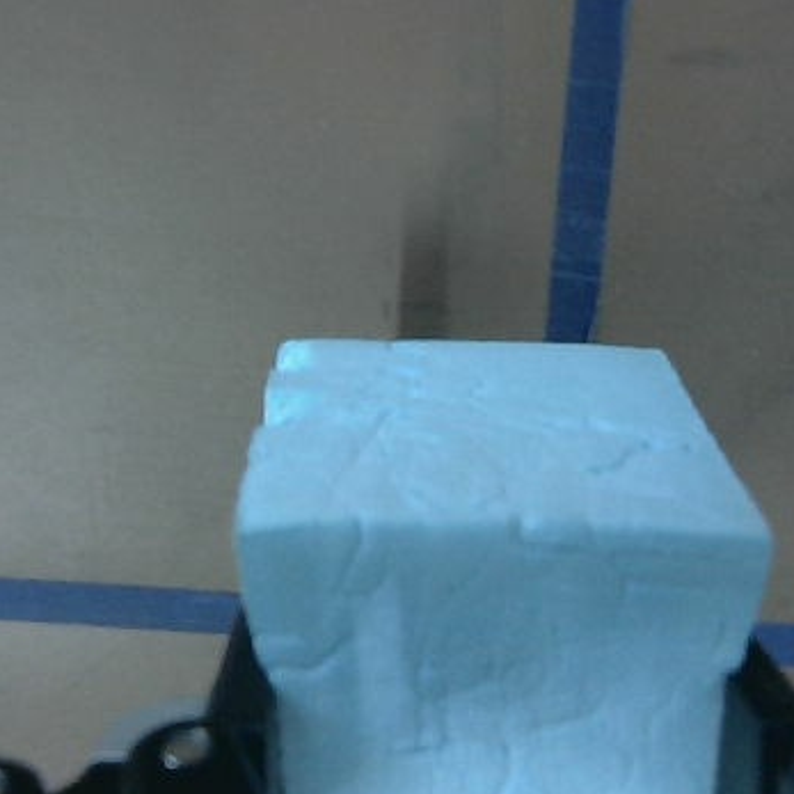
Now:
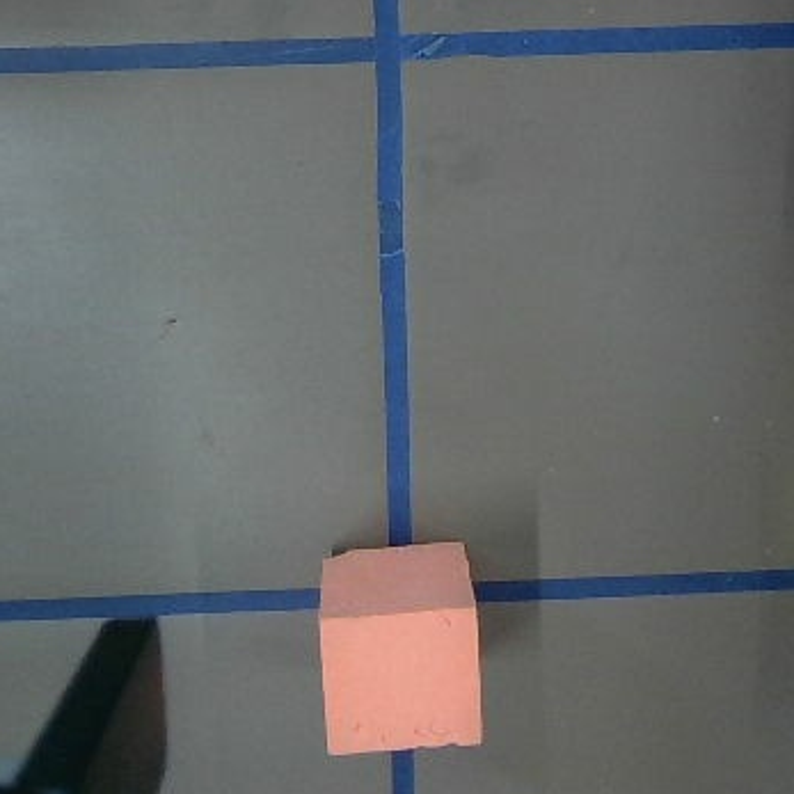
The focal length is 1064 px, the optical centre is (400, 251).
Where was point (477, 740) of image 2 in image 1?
out of view
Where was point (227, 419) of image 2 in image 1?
out of view
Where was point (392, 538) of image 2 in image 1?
out of view
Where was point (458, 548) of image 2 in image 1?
out of view
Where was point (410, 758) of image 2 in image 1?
out of view
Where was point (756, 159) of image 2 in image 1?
out of view
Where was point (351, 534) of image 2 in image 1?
out of view
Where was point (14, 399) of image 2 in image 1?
out of view
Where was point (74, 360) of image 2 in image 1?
out of view
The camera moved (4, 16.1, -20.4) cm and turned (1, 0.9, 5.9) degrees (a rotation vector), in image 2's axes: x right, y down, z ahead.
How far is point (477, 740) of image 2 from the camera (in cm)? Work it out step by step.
Match in image 1: out of view, so can't triangulate
Depth by eye ≈ 41.9 cm
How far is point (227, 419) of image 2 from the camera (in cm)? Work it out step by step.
Match in image 1: out of view, so can't triangulate
Depth by eye ≈ 45.4 cm
